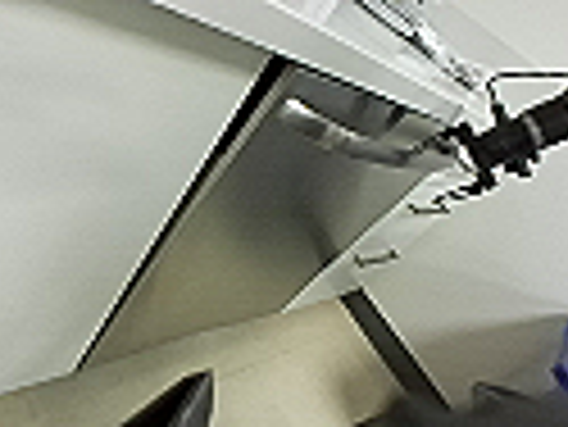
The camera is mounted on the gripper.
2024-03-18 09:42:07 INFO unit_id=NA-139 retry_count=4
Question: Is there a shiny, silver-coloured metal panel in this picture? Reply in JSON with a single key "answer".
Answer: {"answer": "yes"}

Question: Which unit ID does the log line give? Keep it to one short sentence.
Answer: The log line gives the unit ID as NA-139.

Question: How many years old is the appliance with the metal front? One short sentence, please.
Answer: I can't tell its age from a photo.

Question: Between the surface at (420, 211) and the steel bar handle near (347, 143), which is further from where the shot was taken? Tell me briefly.
Answer: My answer is the surface at (420, 211).

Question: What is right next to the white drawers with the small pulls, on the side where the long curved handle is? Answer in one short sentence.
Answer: The metal-fronted appliance is next to the white drawers.

